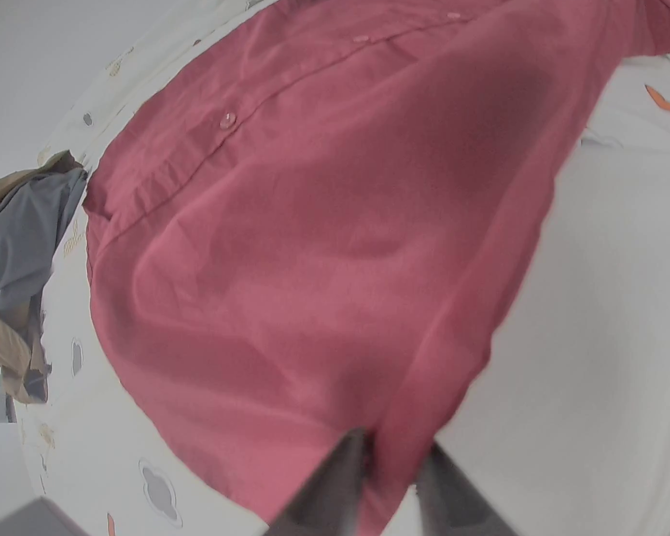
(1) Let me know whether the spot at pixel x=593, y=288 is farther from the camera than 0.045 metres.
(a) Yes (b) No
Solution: (a) Yes
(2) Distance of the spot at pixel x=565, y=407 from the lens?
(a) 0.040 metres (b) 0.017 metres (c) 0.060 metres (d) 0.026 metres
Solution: (c) 0.060 metres
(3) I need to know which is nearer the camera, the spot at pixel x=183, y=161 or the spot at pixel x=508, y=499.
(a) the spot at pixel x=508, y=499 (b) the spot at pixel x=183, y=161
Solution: (a) the spot at pixel x=508, y=499
